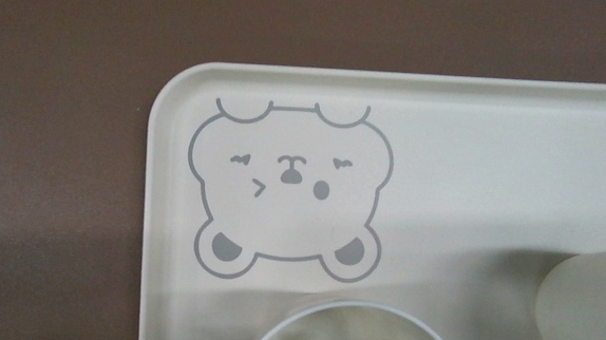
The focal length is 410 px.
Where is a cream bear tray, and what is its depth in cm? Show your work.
Pixel: (427, 196)
Edges: (143, 269), (550, 269)
Span in pixels = 550 − 143 = 407 px
Real span ≈ 20.8 cm
Depth = focal length × real span ÷ span in pixels = 410 × 20.8 ÷ 407 = 21.0 cm
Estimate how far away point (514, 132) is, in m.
0.212
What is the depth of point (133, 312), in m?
0.206
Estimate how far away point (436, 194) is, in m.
0.210
